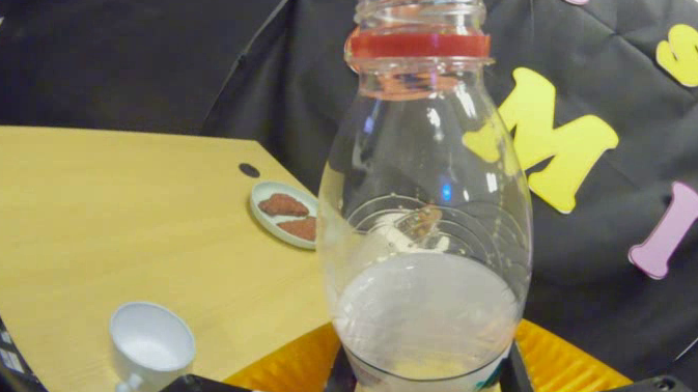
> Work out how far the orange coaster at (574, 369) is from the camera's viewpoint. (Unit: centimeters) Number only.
7.8
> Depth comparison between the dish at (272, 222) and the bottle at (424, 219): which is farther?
dish
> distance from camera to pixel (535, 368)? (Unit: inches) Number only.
3.4
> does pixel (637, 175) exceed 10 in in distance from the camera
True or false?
True.
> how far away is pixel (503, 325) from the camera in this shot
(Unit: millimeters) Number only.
84
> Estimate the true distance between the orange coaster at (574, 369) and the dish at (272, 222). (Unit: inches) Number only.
24.1
